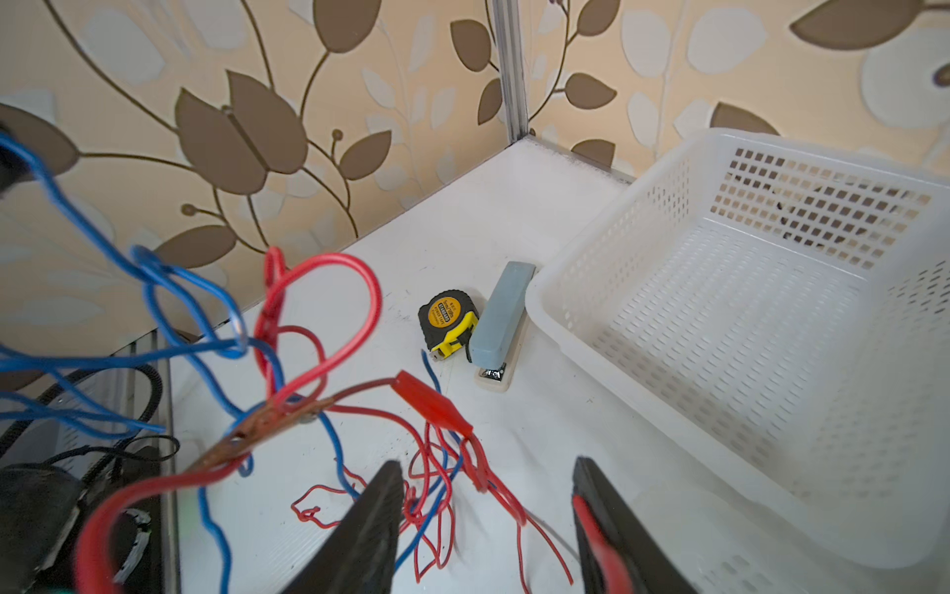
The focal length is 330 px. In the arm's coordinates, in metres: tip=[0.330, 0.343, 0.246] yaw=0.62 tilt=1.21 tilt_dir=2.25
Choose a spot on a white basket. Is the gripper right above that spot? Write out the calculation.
White basket: at (747, 298)
Going straight down, the gripper lands at: (529, 566)
Gap right in the picture ≈ 0.263 m
Gap up in the picture ≈ 0.214 m
Picture right, in the arm's axes = (cos(yaw), sin(yaw)) = (cos(0.62), sin(0.62)) = (0.814, 0.581)
Picture up, in the arm's axes = (-sin(yaw), cos(yaw)) = (-0.581, 0.814)
Move = gap right × picture right + gap up × picture up = 0.263 × (0.814, 0.581) + 0.214 × (-0.581, 0.814) = (0.090, 0.327) m
Goal = tip + move = (0.330, 0.343) + (0.090, 0.327) = (0.420, 0.670) m
Distance to move = √(0.090² + 0.327²) = 0.339 m
Lined up (within 0.02 m)? 0.339 ≥ 0.02, so no
